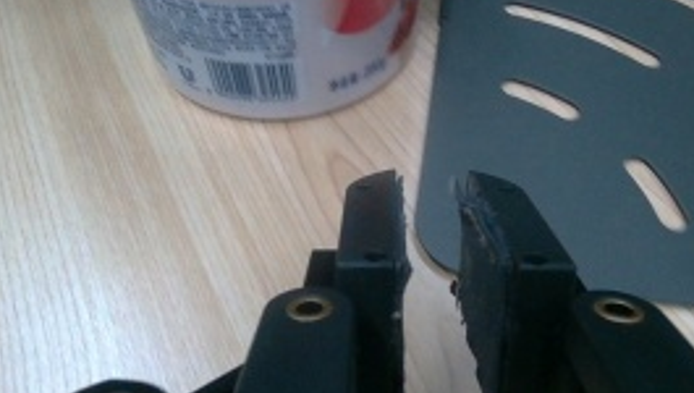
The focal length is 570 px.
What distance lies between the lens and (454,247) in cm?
15.1

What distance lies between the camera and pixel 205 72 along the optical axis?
0.548 feet

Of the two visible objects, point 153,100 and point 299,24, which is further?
point 153,100

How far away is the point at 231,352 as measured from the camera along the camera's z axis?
13.9 centimetres

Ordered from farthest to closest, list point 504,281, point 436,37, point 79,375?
point 436,37, point 79,375, point 504,281

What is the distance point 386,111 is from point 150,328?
0.308 ft

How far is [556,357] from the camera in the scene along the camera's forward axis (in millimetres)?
77

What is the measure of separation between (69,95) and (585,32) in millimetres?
178

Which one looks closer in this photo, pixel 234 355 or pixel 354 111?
pixel 234 355

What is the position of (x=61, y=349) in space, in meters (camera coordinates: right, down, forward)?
(-0.069, 0.037, 0.142)

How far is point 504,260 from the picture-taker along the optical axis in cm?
7.7

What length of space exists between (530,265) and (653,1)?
18.1 cm

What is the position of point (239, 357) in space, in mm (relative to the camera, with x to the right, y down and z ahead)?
(-26, 39, 138)

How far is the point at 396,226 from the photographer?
86mm

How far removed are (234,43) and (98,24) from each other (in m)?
0.084

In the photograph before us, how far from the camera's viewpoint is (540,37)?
0.197 metres

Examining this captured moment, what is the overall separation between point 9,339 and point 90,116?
0.073 metres

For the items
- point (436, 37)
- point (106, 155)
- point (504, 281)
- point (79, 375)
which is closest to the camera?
point (504, 281)

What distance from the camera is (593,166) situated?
165mm

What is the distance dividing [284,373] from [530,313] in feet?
0.112

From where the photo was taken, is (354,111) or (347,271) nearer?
(347,271)

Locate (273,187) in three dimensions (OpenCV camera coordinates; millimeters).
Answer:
(-21, -3, 166)

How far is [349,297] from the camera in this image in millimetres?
75
